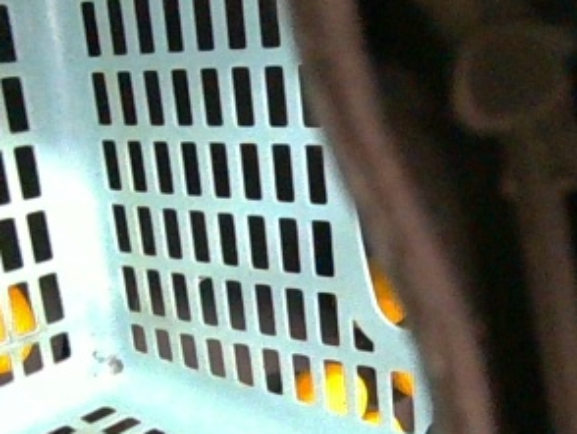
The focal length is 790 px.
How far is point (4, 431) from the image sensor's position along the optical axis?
1.112 ft

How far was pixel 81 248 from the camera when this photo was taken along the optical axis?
0.355m

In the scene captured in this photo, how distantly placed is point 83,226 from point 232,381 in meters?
0.094

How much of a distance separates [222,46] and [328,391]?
13.5 cm

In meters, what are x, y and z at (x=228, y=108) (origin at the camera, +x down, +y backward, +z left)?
(-0.039, -0.299, 0.021)

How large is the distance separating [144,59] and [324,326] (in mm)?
125

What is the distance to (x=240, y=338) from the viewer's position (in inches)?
12.81

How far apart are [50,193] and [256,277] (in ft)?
0.321

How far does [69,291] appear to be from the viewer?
0.357 meters

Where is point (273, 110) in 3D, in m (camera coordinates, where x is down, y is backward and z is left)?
(-0.038, -0.291, 0.004)

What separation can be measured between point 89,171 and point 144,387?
97 millimetres

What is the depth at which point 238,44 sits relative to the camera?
0.294m

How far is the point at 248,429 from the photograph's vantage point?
12.50 inches

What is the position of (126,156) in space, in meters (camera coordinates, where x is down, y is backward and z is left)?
(-0.023, -0.321, 0.062)

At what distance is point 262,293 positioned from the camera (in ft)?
1.037

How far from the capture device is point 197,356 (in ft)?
1.129

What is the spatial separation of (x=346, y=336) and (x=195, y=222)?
11.0cm

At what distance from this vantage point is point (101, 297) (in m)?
0.362
